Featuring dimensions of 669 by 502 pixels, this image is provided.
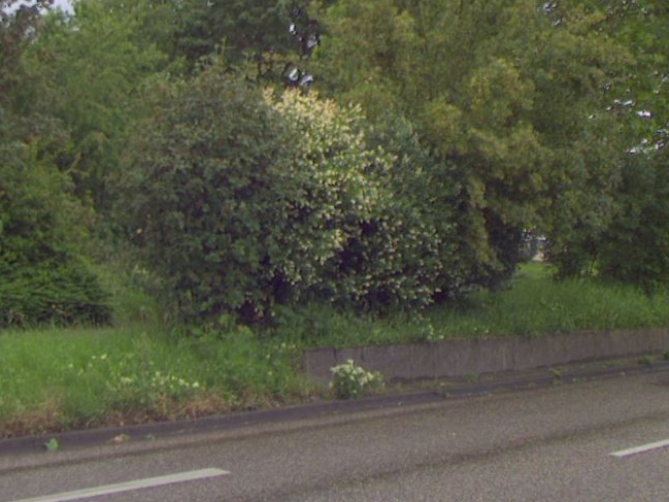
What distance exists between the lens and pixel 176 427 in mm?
9836

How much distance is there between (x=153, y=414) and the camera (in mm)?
9715

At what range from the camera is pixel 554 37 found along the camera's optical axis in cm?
1496

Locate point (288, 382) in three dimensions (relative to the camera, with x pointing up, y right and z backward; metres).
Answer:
(-1.40, -0.53, -11.37)

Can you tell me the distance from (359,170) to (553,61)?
3.59 metres

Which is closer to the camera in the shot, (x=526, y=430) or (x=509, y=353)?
(x=526, y=430)

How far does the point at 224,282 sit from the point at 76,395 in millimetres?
3153

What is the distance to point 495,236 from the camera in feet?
53.5

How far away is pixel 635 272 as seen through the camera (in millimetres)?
21191

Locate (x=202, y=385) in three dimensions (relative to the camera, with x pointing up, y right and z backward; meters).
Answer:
(-1.32, -1.35, -10.34)

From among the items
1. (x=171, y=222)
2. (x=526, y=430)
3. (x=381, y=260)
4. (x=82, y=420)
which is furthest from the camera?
(x=381, y=260)

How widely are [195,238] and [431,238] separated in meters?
3.82

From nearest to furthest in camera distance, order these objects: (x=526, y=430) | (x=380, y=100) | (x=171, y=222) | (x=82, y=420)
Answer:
(x=82, y=420), (x=526, y=430), (x=171, y=222), (x=380, y=100)

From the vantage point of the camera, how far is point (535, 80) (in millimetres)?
14608

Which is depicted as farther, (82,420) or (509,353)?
(509,353)

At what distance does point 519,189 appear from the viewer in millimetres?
15085

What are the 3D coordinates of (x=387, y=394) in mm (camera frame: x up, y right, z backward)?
(-1638, 594, -12378)

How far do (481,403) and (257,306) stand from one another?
2.86m

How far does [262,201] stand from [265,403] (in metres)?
2.28

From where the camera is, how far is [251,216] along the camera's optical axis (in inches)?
506

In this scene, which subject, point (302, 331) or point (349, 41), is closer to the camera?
point (302, 331)

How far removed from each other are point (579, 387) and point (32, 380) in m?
7.98

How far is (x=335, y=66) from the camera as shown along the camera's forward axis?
55.8 ft
